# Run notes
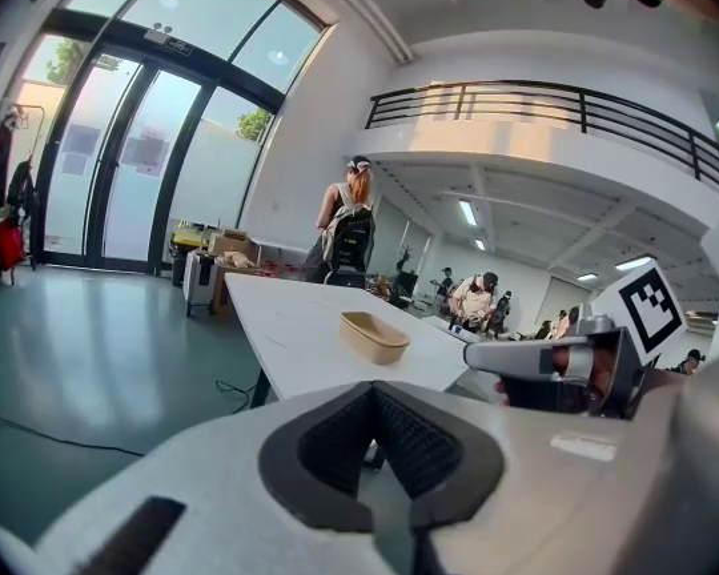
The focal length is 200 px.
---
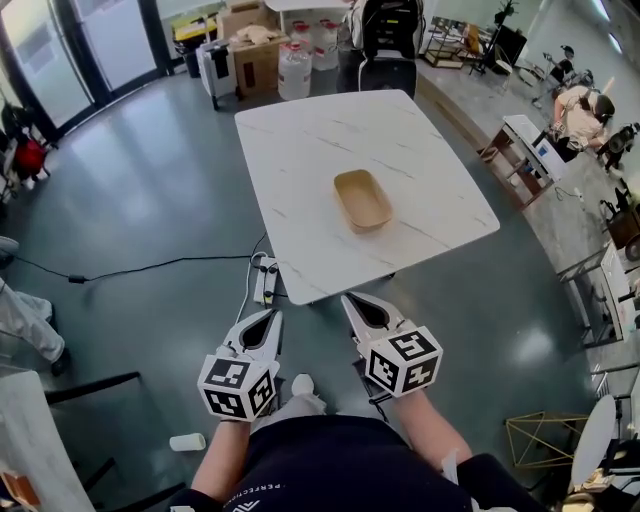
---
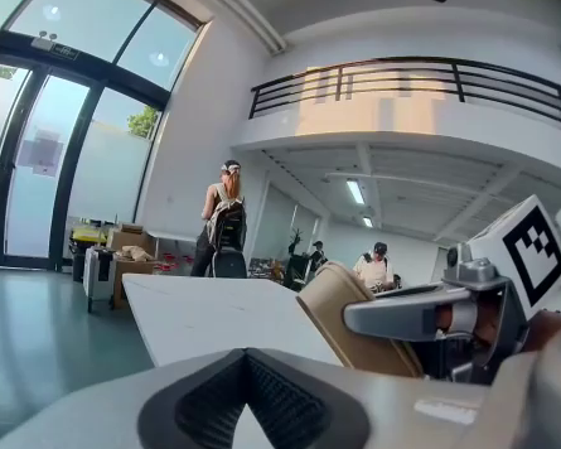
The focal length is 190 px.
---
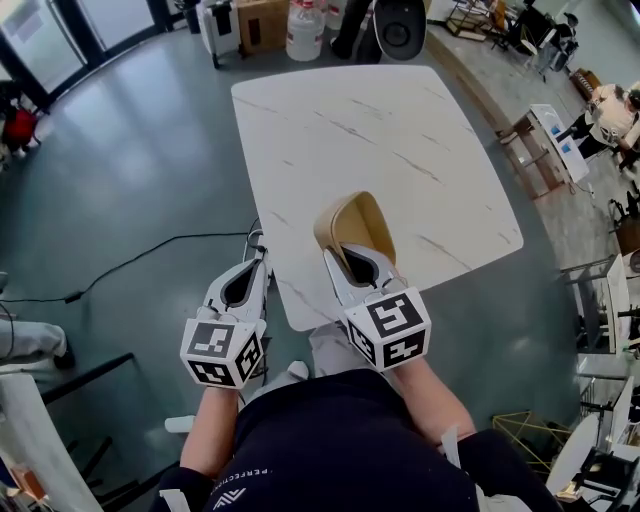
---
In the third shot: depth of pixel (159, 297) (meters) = 0.38
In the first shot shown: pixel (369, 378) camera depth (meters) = 0.34
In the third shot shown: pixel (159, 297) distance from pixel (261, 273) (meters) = 3.68
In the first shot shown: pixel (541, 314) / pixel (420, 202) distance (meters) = 4.43
